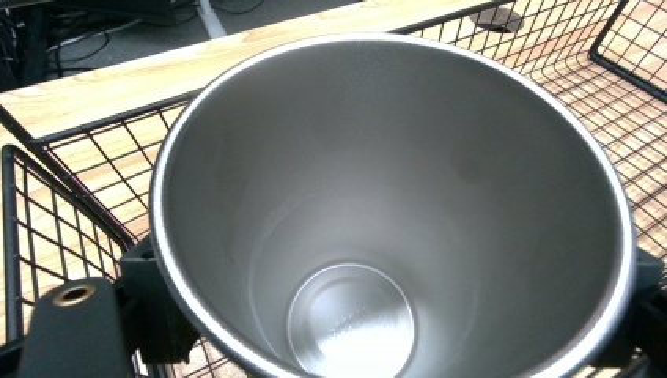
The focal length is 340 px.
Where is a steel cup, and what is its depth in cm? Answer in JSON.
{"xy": [394, 207], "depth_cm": 11.3}
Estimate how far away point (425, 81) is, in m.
0.086
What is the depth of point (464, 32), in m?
0.302
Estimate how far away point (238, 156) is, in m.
0.080
